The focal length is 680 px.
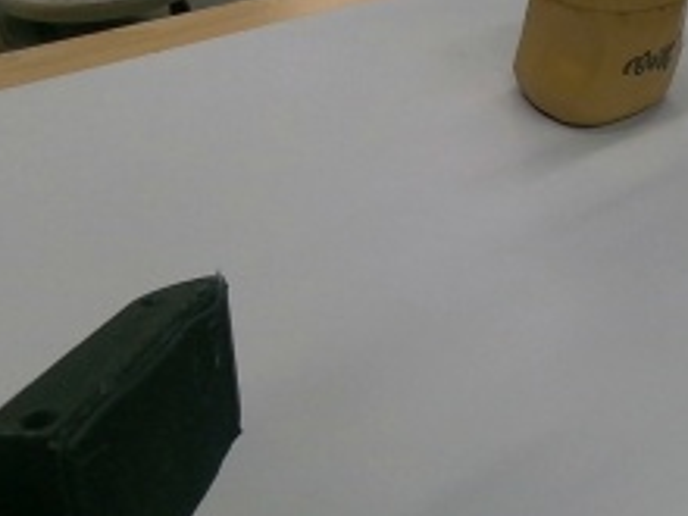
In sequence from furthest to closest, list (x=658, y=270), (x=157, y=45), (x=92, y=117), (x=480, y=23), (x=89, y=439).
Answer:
1. (x=157, y=45)
2. (x=480, y=23)
3. (x=92, y=117)
4. (x=658, y=270)
5. (x=89, y=439)

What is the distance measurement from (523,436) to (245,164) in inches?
7.49

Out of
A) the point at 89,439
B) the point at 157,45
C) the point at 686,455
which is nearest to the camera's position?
the point at 89,439

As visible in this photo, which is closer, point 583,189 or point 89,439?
point 89,439

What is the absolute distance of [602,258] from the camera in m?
0.261

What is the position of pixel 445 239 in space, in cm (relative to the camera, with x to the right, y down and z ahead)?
(4.3, -0.8, 27.9)

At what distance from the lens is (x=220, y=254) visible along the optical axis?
11.26 inches

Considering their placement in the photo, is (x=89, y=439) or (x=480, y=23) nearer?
(x=89, y=439)

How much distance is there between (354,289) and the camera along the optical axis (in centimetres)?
26.4

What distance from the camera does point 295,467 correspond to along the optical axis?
8.29 inches

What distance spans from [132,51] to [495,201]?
28.9 centimetres

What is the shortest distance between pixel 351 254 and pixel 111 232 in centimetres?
10.3

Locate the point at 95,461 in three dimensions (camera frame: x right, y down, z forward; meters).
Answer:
(-0.022, 0.019, 0.067)

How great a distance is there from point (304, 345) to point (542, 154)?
0.152m

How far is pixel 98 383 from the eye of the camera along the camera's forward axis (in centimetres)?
7.1

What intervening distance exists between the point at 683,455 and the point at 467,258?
11.1cm

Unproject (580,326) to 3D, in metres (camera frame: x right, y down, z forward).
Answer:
(0.086, 0.025, 0.237)

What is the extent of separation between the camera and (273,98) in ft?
1.230

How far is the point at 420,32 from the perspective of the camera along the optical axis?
0.422 m

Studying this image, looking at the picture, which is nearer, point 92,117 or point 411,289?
point 411,289

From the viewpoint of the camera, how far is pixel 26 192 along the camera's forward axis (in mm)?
331

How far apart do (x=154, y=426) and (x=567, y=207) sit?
24.3 centimetres

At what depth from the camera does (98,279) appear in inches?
11.15
